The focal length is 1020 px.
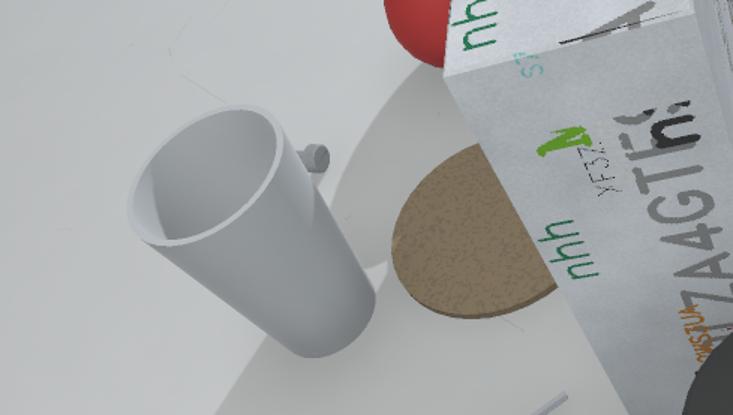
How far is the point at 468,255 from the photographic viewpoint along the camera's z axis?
46.7 cm

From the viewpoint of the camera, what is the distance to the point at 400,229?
497 mm

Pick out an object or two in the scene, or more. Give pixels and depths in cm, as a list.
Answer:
- bolt (315, 158): 54.6 cm
- cup (264, 241): 40.7 cm

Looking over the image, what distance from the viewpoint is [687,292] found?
277 mm

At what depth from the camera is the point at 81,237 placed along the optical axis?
24.22 inches

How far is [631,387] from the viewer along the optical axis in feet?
1.049

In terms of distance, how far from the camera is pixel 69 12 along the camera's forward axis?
0.796 metres

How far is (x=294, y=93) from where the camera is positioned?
610 millimetres
